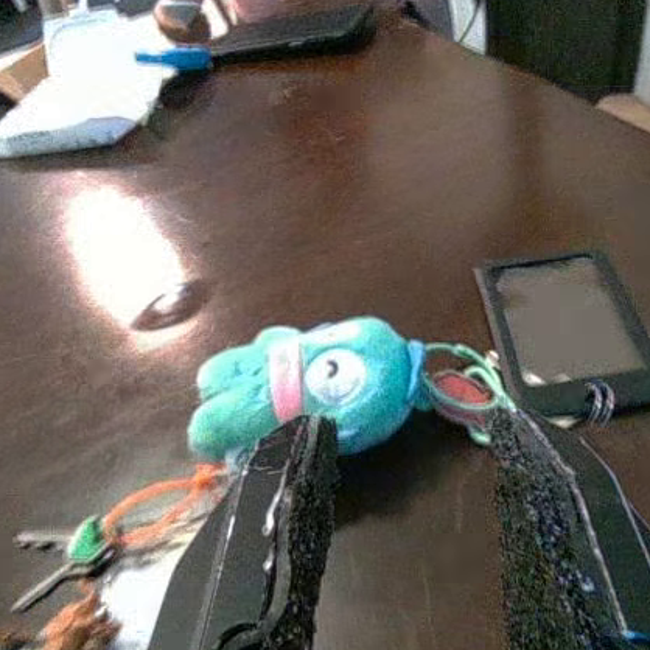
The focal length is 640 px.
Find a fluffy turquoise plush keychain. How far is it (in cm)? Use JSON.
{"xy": [352, 370], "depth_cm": 23.4}
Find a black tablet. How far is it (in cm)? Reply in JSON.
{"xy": [579, 355], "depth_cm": 26.0}
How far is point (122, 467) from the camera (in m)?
0.267
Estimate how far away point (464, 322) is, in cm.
29.3
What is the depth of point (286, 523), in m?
0.080
